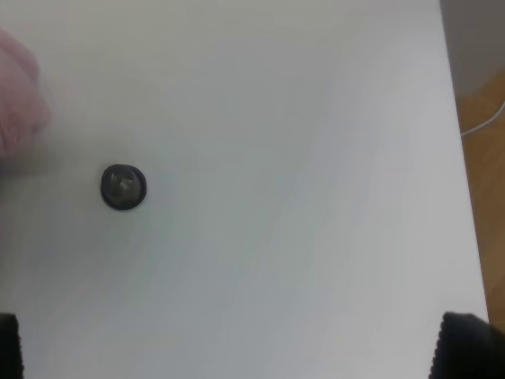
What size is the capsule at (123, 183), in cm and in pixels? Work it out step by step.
Real size ≈ 3.5 cm
Opposite edges: (123, 164), (123, 210)
Apparent size = 210 - 164 = 46 px
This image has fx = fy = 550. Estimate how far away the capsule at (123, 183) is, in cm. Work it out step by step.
Depth = focal length · real size / apparent size = 550 · 3.5 / 46 = 41.8 cm
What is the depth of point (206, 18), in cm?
46.8
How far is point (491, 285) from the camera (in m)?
1.280
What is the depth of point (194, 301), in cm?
40.4
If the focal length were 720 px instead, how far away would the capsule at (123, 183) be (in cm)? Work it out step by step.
Depth = focal length · real size / apparent size = 720 · 3.5 / 46 = 54.8 cm
